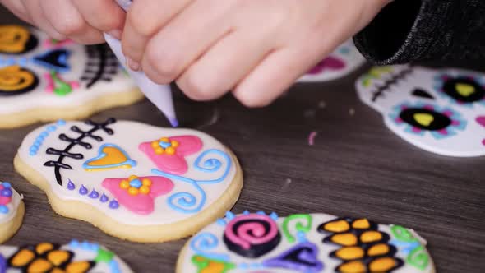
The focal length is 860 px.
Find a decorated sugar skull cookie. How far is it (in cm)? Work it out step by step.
Pixel: (131, 176)
Edges: (15, 159), (238, 192)
Apparent size = sqrt((238 - 15)**2 + (192 - 159)**2) = 225 px
Real size ~ 9.2 cm
Distance from the camera = focal length * real size / apparent size = 860 * 9.2 / 225 = 35.2 cm
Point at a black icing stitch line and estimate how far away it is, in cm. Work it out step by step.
Pixel: (73, 144)
Edges: (47, 166), (114, 118)
Apparent size = sqrt((114 - 47)**2 + (166 - 118)**2) = 82 px
Real size ~ 3.5 cm
Distance from the camera = focal length * real size / apparent size = 860 * 3.5 / 82 = 36.7 cm
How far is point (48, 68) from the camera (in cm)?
41.9
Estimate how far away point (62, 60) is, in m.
0.427
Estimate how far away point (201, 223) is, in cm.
33.5
